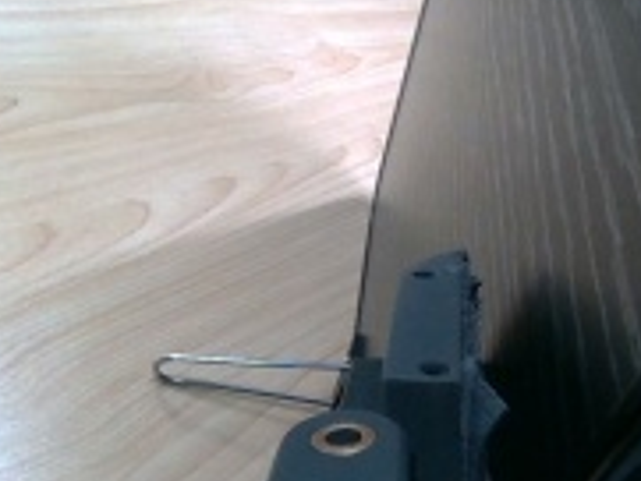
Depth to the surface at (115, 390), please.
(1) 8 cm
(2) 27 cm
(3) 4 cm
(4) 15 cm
2
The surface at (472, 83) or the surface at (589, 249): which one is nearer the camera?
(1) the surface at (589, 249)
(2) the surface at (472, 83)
1
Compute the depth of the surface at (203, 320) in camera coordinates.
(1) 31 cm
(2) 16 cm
1
